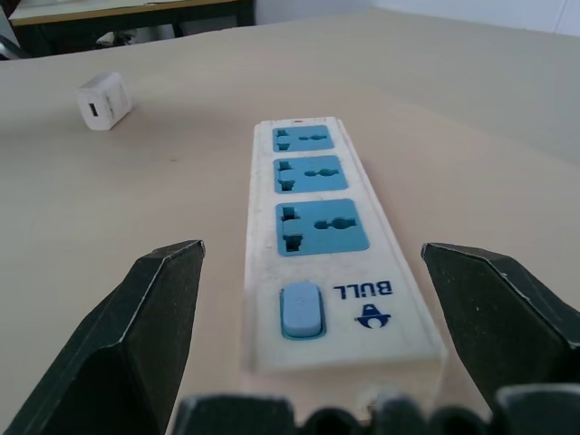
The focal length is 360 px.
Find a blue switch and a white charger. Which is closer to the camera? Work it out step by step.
Blue switch: at (301, 308), depth ≈ 10.4 cm
White charger: at (104, 101), depth ≈ 30.4 cm
Depths: 10.4 < 30.4
Closer to the camera: blue switch
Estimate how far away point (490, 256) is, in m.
0.08
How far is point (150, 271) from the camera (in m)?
0.07
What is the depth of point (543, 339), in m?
0.06
